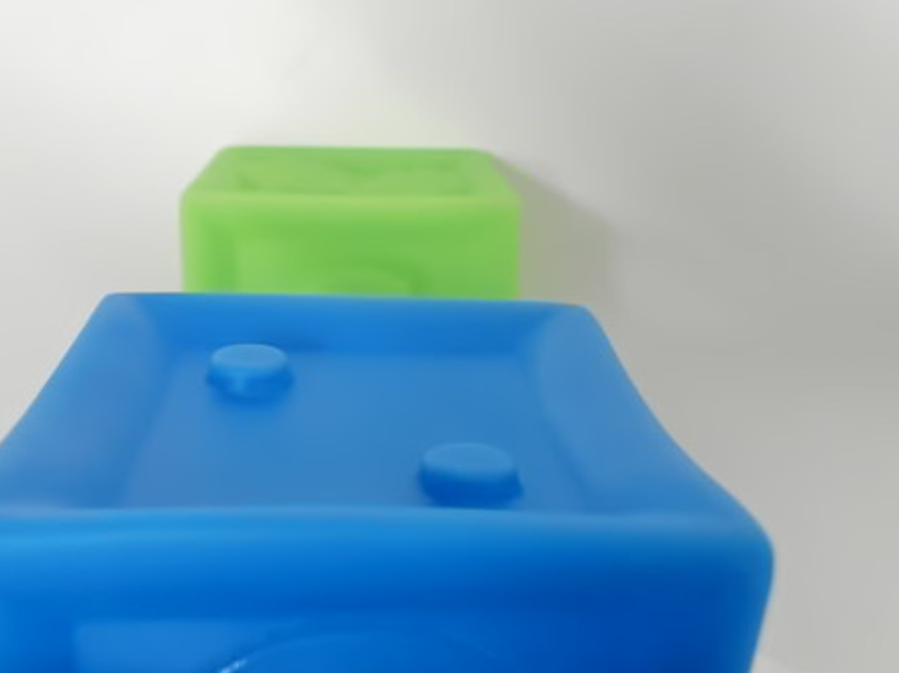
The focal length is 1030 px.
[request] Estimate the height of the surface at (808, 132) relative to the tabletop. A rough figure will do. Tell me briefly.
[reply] Its height is 0 cm.
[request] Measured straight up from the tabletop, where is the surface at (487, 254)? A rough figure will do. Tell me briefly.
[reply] Its height is 5 cm.
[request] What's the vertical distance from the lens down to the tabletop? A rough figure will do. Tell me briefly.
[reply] The camera is at 21 cm.
